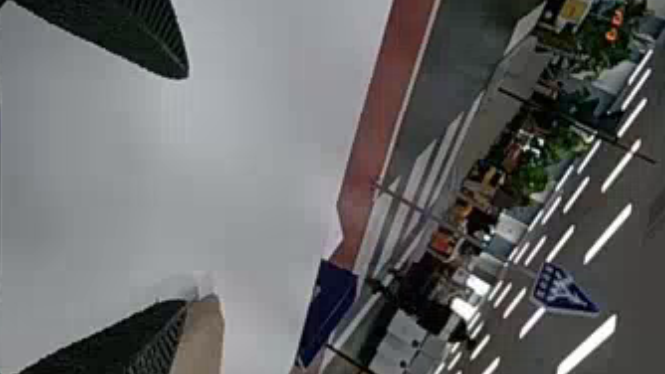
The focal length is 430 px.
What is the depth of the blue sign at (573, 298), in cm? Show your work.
Actual span ≈ 49.6 cm
Endpoints: (536, 280), (598, 311)
Span in the image = √((598 - 536)² + (311 - 280)²) = 69 px
Distance from the camera = focal length · actual span / span in the image = 430 · 49.6 / 69 = 309.1 cm
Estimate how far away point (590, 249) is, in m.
6.718
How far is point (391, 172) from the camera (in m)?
4.236
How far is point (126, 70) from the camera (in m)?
0.236
